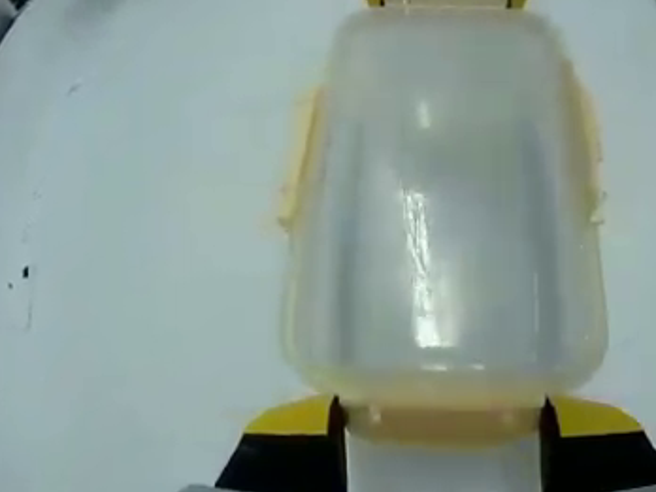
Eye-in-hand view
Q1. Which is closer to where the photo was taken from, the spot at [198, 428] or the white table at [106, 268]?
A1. the spot at [198, 428]

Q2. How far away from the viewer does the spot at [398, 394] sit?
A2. 4.4 inches

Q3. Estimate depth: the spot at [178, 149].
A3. 10.8 inches

